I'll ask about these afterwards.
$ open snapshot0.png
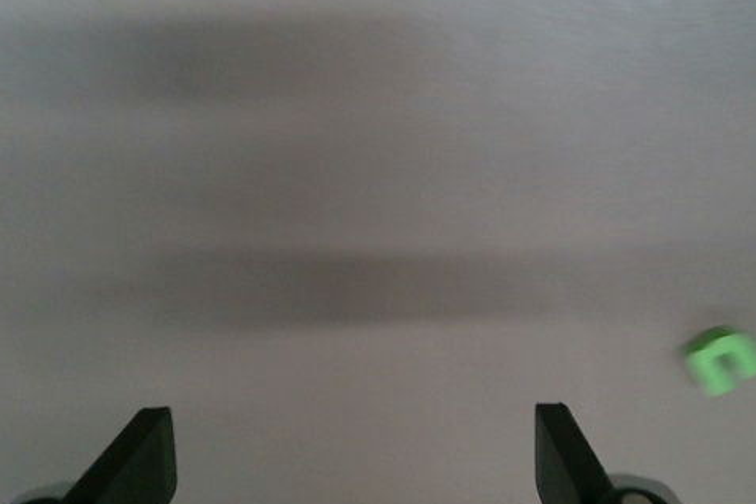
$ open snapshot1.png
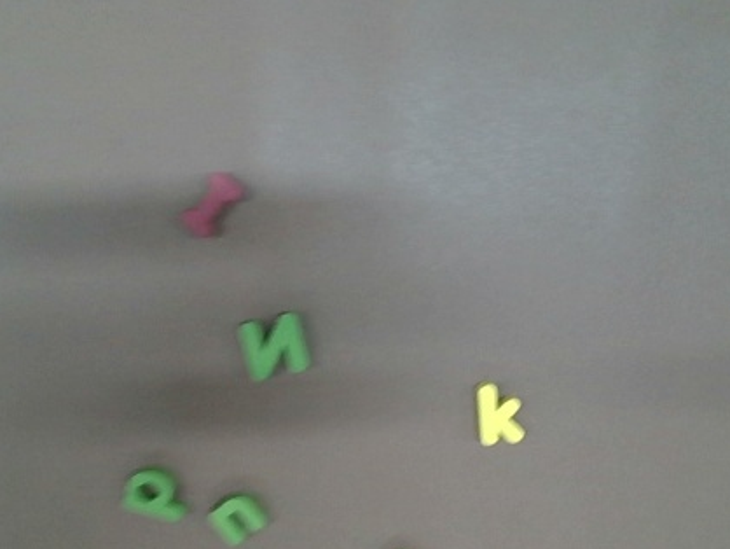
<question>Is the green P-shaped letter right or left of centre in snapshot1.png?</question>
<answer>left</answer>
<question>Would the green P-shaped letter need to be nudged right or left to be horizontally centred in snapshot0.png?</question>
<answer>left</answer>
